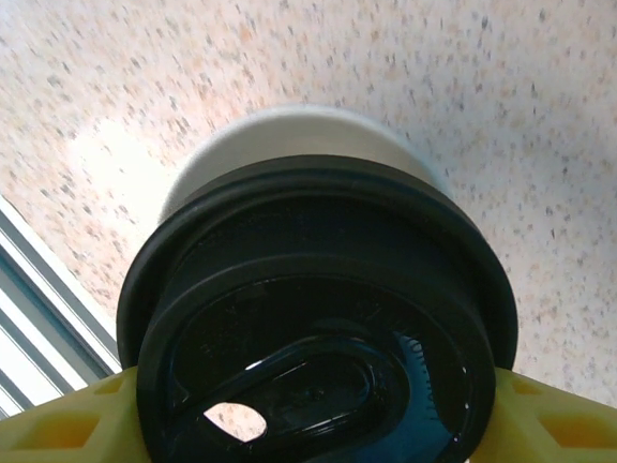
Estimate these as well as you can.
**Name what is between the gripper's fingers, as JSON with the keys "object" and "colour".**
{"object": "lid", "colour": "black"}

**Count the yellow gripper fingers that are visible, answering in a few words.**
Two yellow fingers.

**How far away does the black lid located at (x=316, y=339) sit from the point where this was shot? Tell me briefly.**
Somewhere near 7.5 cm.

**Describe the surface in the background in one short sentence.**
It is a pale, speckled surface with small brown and grey flecks.

